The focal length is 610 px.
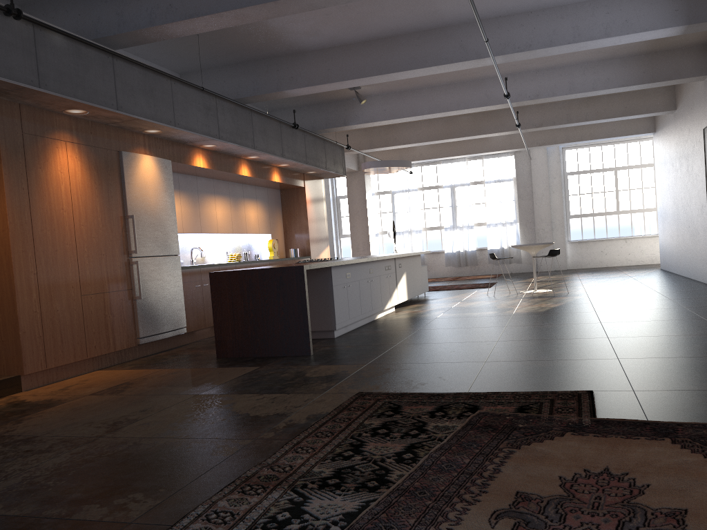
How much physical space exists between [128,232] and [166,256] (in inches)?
30.8

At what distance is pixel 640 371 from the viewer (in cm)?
458

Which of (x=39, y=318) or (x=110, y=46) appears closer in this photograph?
(x=39, y=318)

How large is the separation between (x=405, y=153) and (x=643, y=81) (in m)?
7.95

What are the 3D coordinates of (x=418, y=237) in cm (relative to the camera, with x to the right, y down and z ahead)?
(126, -133, 1998)

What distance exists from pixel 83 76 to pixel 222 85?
132 inches

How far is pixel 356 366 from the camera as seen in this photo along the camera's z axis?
5688 mm

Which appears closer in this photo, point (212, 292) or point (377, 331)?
point (212, 292)

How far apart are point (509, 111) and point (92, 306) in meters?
10.1

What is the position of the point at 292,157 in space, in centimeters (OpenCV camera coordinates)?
(-151, -209, 1060)

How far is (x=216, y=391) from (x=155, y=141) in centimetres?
410

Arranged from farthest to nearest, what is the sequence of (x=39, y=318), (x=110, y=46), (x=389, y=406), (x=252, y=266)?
(x=252, y=266)
(x=110, y=46)
(x=39, y=318)
(x=389, y=406)

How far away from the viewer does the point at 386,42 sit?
27.5 ft

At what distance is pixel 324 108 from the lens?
11782mm

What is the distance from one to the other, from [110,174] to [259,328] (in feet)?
8.10

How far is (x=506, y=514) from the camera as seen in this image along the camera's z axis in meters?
2.30

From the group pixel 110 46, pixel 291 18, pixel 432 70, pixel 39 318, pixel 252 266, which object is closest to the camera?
pixel 39 318

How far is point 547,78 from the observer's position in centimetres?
1061

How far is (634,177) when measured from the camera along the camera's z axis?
1841 cm

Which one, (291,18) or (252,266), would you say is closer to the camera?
(291,18)

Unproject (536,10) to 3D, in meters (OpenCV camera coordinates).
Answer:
(2.00, -3.44, 7.83)

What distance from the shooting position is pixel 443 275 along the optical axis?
1995 cm

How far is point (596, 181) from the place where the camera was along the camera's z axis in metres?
18.7
